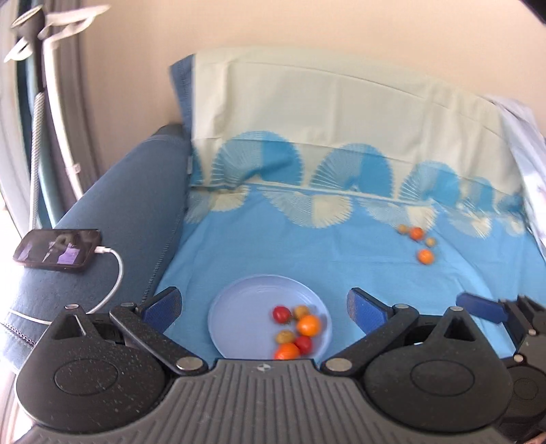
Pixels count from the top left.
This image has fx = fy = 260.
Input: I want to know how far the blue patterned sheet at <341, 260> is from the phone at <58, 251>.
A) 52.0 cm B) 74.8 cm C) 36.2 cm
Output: A
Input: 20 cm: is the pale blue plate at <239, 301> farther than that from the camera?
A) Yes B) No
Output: A
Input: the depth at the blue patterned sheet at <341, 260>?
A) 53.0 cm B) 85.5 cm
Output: A
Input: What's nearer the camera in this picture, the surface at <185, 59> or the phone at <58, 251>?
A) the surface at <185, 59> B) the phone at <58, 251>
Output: B
